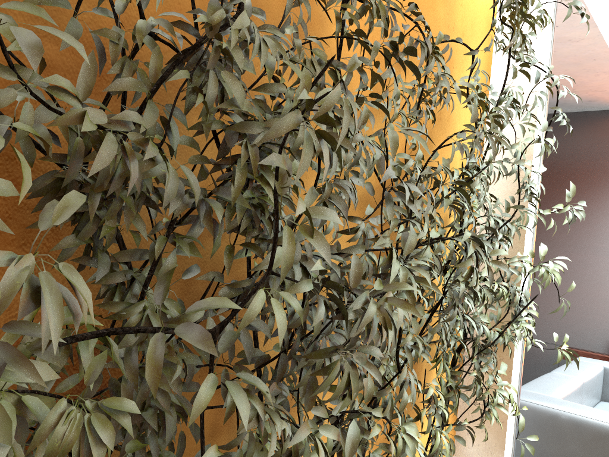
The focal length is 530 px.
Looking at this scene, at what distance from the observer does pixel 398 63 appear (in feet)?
6.61

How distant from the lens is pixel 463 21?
2.44 metres

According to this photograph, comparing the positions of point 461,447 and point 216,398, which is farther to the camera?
point 461,447

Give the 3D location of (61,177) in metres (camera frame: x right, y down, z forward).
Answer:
(-0.40, -0.08, 0.87)

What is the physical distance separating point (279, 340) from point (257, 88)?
0.52m

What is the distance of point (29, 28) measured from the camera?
38.7 inches

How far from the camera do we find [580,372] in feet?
12.6

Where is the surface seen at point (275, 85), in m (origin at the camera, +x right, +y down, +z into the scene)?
(-0.06, -0.29, 1.07)

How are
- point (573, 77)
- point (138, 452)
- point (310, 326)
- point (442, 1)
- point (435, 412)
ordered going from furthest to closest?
point (573, 77)
point (442, 1)
point (435, 412)
point (310, 326)
point (138, 452)

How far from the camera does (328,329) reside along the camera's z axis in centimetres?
118

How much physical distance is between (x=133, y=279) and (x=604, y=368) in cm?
436

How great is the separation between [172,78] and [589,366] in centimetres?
422

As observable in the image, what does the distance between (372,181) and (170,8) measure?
963mm

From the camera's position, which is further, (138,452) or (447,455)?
(447,455)

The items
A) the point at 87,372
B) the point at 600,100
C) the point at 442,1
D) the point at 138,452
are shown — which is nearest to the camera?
the point at 87,372

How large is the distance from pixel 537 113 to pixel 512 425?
1.55 metres

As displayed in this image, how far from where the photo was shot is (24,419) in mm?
675

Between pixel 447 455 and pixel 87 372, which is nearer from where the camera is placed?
pixel 87 372

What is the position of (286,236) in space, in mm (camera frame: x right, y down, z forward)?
(-26, 12, 787)

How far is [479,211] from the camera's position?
243 centimetres

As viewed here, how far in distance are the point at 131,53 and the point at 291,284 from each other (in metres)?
0.56

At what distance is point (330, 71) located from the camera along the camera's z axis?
4.18 ft

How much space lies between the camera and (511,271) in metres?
2.35
